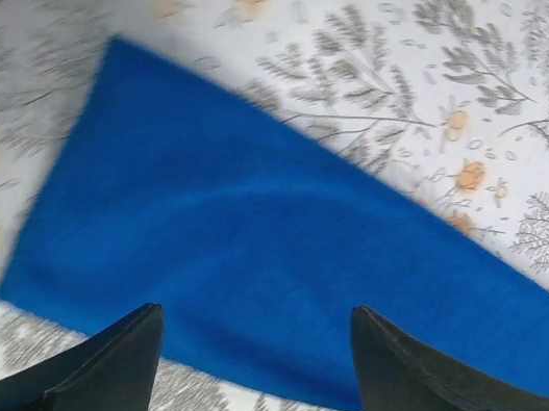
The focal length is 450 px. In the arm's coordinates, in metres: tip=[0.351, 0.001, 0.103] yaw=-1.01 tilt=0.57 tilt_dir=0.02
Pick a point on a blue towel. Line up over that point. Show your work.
Blue towel: at (201, 215)
Where the gripper would land: (201, 224)
Offset right in the picture: about 0.000 m
Offset up in the picture: about 0.005 m
Picture right, in the arm's axes = (cos(yaw), sin(yaw)) = (cos(-1.01), sin(-1.01)) = (0.532, -0.847)
Picture up, in the arm's axes = (-sin(yaw), cos(yaw)) = (0.847, 0.532)
Move = offset right * picture right + offset up * picture up = 0.000 * (0.532, -0.847) + 0.005 * (0.847, 0.532) = (0.004, 0.003) m
Goal = tip + move = (0.351, 0.001) + (0.004, 0.003) = (0.355, 0.004) m
Length of the move = sqrt(0.004^2 + 0.003^2) = 0.005 m
Lined up before the move (within 0.02 m)? 0.005 < 0.02, so yes
